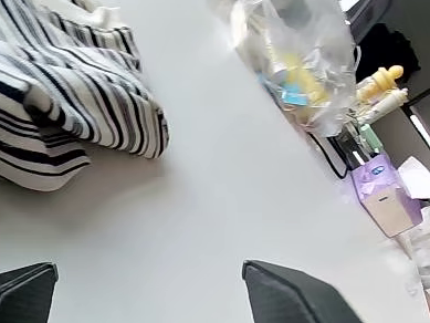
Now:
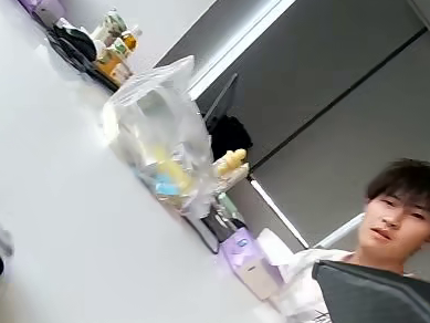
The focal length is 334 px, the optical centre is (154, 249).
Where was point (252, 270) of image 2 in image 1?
[383, 201]
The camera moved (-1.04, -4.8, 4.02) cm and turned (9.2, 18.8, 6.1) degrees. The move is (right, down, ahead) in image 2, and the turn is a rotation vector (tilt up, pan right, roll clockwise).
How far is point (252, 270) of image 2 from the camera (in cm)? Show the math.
Match in image 1: (383, 201)
Lens distortion: small
Without the rotation = (383, 201) rotated by (-9.2, -18.8, -6.1) degrees = (243, 243)
Shift in y = 243 − 270 = -27 px
Pixels from centre = 243 − 249 = -6 px
Depth = (focal length × move down − pixels from centre × move ahead) / shift = (334 × (-4.8) − (-6) × 4.02) / (-27) = (-1603.2 − (-24.12)) / (-27) = -1579.08 / (-27) = 58.5 cm
